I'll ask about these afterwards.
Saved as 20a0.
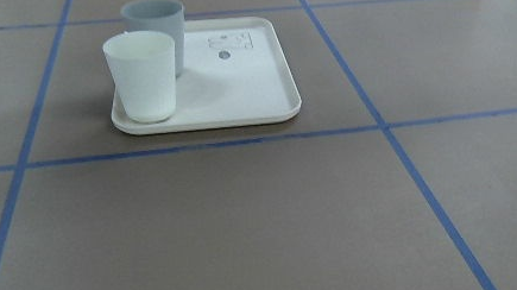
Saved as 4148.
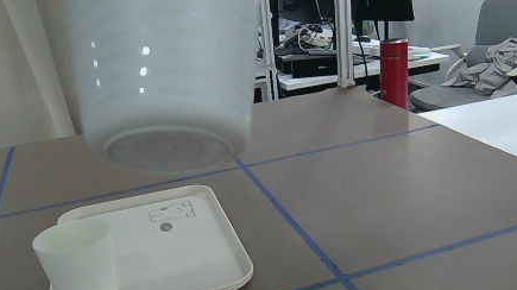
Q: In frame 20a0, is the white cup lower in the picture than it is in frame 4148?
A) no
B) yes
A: A) no
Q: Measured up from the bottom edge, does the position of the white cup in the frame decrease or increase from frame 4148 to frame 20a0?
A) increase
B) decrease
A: A) increase
